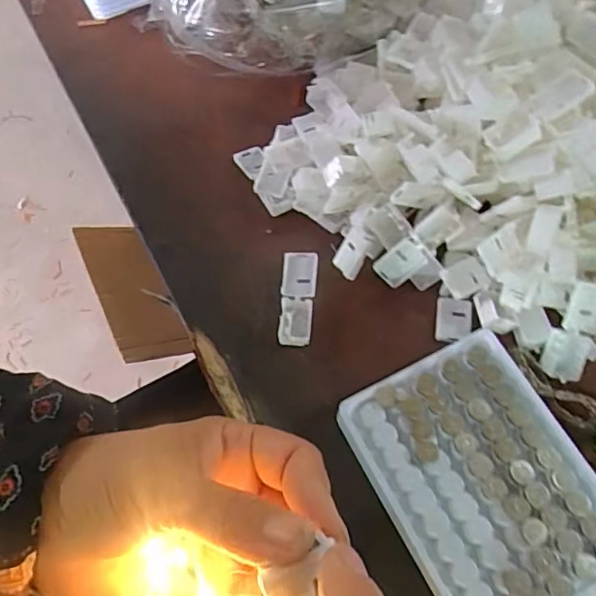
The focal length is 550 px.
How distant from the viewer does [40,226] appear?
122.6cm

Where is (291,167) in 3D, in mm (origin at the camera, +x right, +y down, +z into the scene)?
(-4, -82, 345)

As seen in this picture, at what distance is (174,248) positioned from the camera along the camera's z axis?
35.4 centimetres

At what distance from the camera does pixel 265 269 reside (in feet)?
1.125

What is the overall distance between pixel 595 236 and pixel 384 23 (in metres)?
0.187

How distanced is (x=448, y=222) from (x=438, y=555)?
17.6 centimetres

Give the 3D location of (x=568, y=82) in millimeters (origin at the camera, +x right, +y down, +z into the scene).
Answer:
(142, -113, 288)

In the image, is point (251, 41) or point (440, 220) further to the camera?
point (251, 41)

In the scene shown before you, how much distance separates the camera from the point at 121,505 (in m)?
0.192

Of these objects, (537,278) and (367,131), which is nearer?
(537,278)

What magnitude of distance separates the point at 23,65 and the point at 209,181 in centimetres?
131.9

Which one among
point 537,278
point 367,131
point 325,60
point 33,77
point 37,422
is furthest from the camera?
point 33,77

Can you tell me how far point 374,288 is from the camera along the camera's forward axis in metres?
0.335

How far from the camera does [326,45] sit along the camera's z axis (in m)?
0.369

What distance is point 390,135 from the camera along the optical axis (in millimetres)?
326

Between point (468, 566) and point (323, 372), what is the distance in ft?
0.398

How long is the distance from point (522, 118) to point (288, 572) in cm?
25.1

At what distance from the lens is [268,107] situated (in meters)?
0.379

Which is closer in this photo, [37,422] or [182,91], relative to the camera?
[37,422]

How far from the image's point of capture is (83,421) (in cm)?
22.3

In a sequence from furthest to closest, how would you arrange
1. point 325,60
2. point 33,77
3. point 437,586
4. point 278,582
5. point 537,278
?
point 33,77 → point 325,60 → point 537,278 → point 437,586 → point 278,582

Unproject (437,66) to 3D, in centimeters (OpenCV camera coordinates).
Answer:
(8.4, -13.9, 32.8)

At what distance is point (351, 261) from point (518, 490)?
15.2cm
